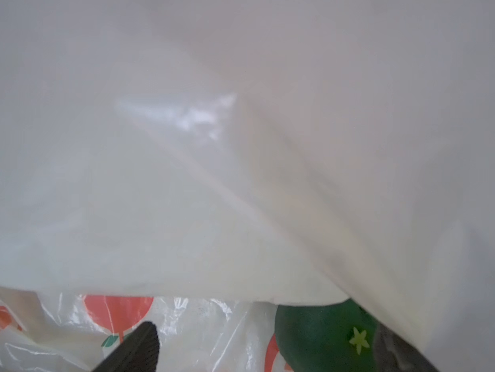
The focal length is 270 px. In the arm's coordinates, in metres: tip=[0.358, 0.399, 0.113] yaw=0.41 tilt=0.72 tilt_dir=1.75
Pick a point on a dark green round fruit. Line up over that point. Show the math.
Dark green round fruit: at (324, 337)
Where the gripper would land: (238, 290)
Error right in the image: about 0.036 m
Error up in the image: about -0.012 m
Image right, in the arm's axes = (cos(yaw), sin(yaw)) = (cos(0.41), sin(0.41)) = (0.917, 0.399)
Image up, in the arm's axes = (-sin(yaw), cos(yaw)) = (-0.399, 0.917)
Move = error right * image right + error up * image up = 0.036 * (0.917, 0.399) + (-0.012) * (-0.399, 0.917) = (0.038, 0.003) m
Goal = tip + move = (0.358, 0.399) + (0.038, 0.003) = (0.396, 0.402) m
Length of the move = sqrt(0.038^2 + 0.003^2) = 0.038 m
Lined up before moving (within 0.02 m)? 0.038 >= 0.02, so no
